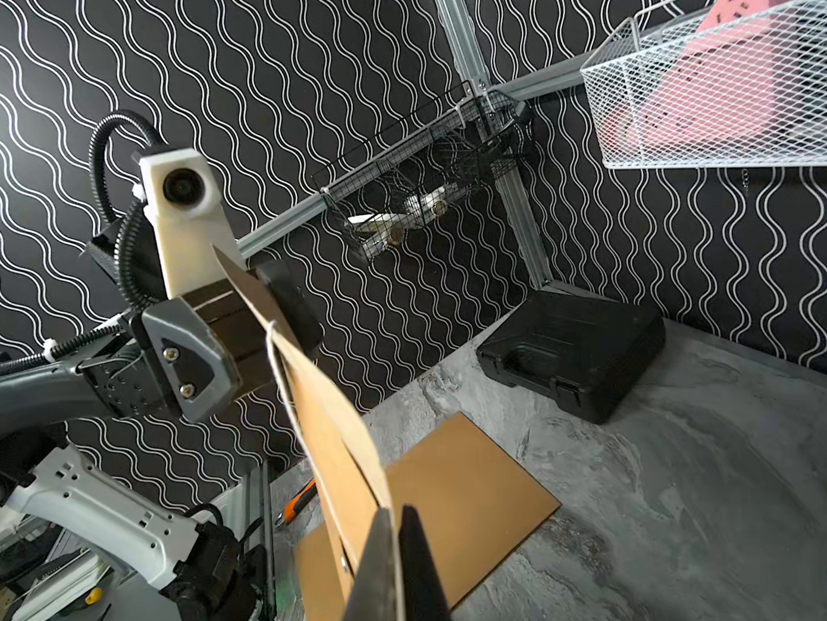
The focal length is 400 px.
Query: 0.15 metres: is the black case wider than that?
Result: yes
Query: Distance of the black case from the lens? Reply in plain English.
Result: It's roughly 0.612 metres from the lens.
